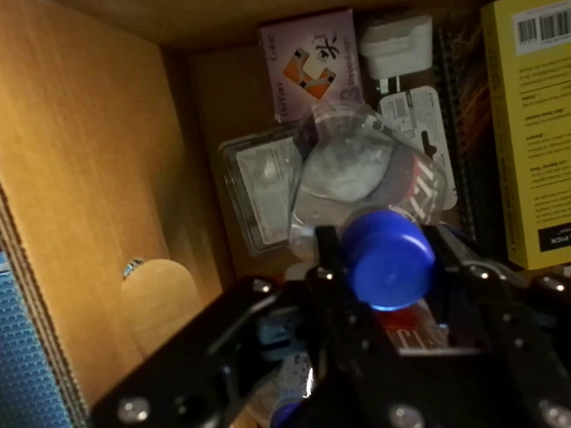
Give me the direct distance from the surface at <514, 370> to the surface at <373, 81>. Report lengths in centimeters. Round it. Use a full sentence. The 3D distance between the surface at <514, 370> and the surface at <373, 81> comes to 25 cm.
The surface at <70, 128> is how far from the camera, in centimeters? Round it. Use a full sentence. The z-distance from the camera to the surface at <70, 128> is 15 cm.
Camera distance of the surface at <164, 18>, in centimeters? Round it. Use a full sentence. The camera sees the surface at <164, 18> at a depth of 22 cm.
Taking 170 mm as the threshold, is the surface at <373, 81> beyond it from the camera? Yep.
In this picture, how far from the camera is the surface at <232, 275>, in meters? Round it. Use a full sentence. From where the picture was taken, the surface at <232, 275> is about 0.36 m away.
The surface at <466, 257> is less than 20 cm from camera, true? Yep.
